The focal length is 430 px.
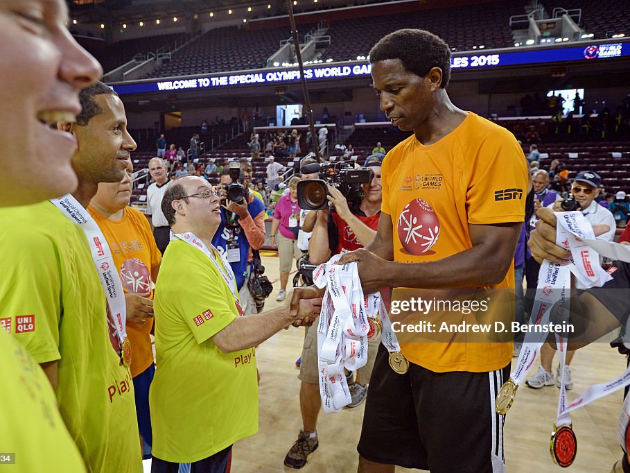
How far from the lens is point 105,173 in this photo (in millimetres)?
1381

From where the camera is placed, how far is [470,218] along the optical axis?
1.32 metres

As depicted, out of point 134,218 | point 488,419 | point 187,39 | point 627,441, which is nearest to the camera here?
point 627,441

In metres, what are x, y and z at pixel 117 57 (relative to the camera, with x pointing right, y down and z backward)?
(-10.31, -9.35, -22.19)

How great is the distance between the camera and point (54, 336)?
0.96 metres

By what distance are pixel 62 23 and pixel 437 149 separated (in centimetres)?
117

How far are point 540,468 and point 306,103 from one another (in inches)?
93.5

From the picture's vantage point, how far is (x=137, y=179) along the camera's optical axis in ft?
48.5

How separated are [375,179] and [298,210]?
266 cm

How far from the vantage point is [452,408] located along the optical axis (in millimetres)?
1367

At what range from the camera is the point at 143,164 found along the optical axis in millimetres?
17407

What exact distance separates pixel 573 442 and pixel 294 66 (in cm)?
1552

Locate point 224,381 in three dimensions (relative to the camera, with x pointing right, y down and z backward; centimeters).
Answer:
(-34, 54, -159)

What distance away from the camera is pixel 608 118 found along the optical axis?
13.1m

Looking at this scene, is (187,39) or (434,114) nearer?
(434,114)

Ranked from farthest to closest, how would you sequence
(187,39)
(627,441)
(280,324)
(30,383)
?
1. (187,39)
2. (280,324)
3. (627,441)
4. (30,383)

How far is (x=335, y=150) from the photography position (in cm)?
1489

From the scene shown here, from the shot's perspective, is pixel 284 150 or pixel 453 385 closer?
pixel 453 385

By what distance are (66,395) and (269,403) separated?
229 cm

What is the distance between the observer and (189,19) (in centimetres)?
2249

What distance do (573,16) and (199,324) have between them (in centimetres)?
1816

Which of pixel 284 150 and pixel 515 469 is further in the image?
pixel 284 150

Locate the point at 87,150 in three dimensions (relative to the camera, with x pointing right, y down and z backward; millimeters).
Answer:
(-722, -272, -1350)
